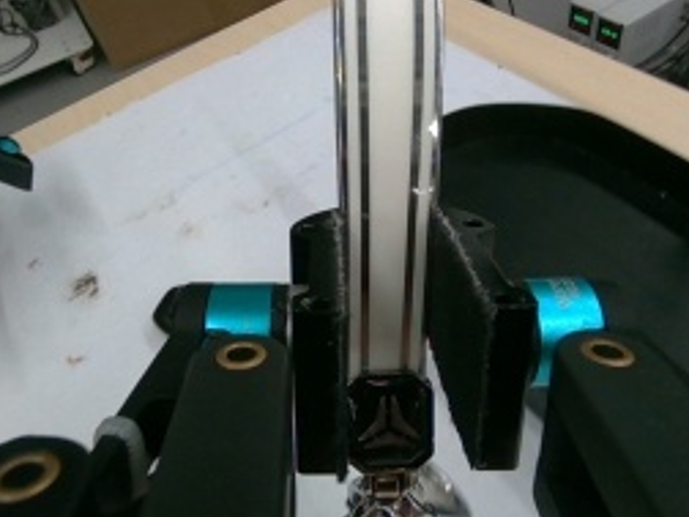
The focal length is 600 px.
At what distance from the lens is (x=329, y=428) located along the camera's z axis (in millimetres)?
78

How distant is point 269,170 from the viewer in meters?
0.42

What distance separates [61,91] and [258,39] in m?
1.43

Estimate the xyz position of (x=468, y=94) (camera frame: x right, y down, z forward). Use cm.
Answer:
(9.1, -12.1, 43.6)

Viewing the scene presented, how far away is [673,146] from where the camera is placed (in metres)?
0.40

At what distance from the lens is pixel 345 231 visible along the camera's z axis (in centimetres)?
9.1

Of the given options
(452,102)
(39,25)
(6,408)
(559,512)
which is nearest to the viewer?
(559,512)

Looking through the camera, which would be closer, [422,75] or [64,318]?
[422,75]

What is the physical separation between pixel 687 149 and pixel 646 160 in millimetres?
76

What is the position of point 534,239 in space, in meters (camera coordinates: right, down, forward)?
(0.107, -0.011, 0.338)

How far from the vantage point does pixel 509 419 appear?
0.08 metres

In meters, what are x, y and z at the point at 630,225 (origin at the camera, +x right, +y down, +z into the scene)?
(0.158, -0.018, 0.334)

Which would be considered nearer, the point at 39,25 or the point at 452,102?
the point at 452,102

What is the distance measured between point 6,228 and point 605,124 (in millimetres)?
412

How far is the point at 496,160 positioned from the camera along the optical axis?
38.5 centimetres

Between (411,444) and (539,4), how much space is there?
6.002 feet

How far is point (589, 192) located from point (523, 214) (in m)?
0.04

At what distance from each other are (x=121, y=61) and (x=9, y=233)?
1.51 m

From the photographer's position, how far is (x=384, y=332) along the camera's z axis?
9.6 centimetres

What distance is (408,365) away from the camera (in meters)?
0.10

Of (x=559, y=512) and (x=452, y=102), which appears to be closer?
(x=559, y=512)

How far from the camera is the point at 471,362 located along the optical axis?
0.257 ft

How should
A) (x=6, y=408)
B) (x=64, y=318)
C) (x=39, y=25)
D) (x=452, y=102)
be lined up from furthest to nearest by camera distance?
(x=39, y=25) → (x=452, y=102) → (x=64, y=318) → (x=6, y=408)
